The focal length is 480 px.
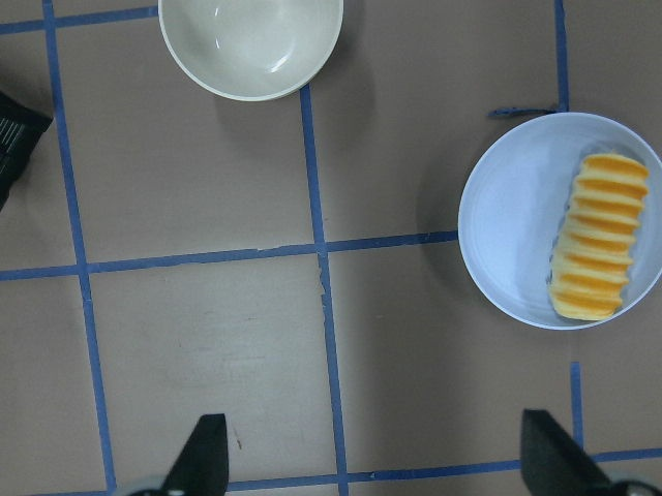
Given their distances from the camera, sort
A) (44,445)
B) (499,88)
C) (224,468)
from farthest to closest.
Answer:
(44,445)
(499,88)
(224,468)

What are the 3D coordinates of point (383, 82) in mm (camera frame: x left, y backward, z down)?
(-46, -460, -159)

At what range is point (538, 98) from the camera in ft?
1.505

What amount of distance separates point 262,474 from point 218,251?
23.7cm

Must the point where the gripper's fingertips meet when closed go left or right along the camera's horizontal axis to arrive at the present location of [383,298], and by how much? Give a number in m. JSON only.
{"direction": "right", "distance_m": 0.036}

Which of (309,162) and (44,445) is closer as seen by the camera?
(309,162)

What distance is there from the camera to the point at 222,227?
0.476 m

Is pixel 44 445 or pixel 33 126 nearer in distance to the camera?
pixel 33 126

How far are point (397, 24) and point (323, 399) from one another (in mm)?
377

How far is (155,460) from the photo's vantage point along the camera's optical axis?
19.67 inches

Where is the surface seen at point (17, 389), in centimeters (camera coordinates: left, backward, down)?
(33.2, -49.6, 14.8)

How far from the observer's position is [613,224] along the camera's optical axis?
0.432 metres

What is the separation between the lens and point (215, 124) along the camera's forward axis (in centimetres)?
46.7

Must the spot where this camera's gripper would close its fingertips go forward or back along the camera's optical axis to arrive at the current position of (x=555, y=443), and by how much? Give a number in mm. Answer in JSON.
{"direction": "back", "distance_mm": 37}

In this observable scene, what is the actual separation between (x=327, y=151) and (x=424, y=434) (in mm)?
303

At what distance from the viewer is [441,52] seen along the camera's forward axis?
456mm

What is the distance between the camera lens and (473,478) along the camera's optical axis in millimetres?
493

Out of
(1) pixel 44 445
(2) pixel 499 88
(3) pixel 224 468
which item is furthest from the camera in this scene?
(1) pixel 44 445

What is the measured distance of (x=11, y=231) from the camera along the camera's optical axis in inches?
18.96

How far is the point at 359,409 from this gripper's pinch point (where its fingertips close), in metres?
0.346

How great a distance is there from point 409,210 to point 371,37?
0.169 metres

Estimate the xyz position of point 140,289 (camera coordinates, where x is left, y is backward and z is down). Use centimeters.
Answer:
(19.7, -48.4, 4.3)

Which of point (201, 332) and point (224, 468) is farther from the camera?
point (201, 332)

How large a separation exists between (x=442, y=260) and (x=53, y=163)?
0.398 metres

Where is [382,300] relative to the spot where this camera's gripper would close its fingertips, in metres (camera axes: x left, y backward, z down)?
(-0.035, -0.318, -0.005)

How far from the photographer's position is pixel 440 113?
0.461m

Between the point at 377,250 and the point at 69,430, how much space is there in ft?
1.219
